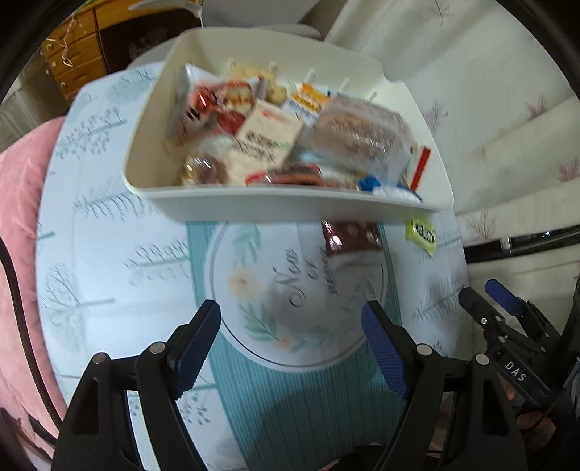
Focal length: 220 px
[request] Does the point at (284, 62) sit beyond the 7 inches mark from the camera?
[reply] yes
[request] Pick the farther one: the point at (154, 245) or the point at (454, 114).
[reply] the point at (454, 114)
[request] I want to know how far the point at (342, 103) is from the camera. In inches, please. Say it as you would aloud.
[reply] eight inches
